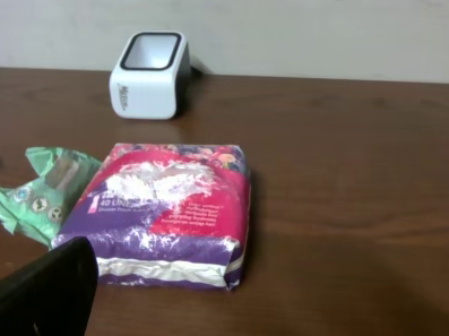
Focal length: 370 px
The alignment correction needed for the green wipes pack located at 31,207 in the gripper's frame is 19.3 centimeters to the left and 10.5 centimeters down.
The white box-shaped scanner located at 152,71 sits 42.1 centimeters from the gripper's fingertips.
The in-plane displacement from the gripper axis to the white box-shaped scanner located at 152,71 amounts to 15.7 centimeters to the left and 5.5 centimeters down.
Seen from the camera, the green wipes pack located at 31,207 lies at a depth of 29.0 centimeters.
